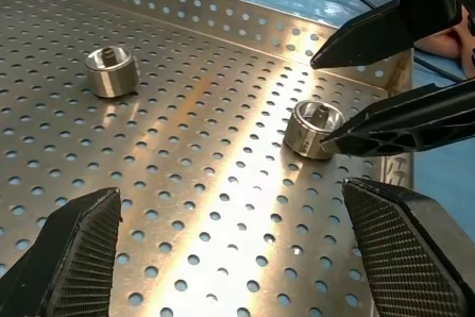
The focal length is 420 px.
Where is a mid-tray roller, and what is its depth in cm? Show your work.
Pixel: (112, 71)
Edges: (107, 47), (118, 97)
Size in the image = sqrt((118 - 107)**2 + (97 - 47)**2) = 51 px
True size ~ 3.5 cm
Distance from the camera = focal length * true size / size in the image = 420 * 3.5 / 51 = 28.8 cm
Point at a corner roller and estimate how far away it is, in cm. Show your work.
Pixel: (316, 128)
Edges: (304, 156), (322, 102)
Size in the image = sqrt((322 - 304)**2 + (156 - 102)**2) = 57 px
True size ~ 3.6 cm
Distance from the camera = focal length * true size / size in the image = 420 * 3.6 / 57 = 26.5 cm
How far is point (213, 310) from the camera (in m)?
0.181
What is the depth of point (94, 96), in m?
0.288
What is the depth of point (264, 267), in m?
0.200
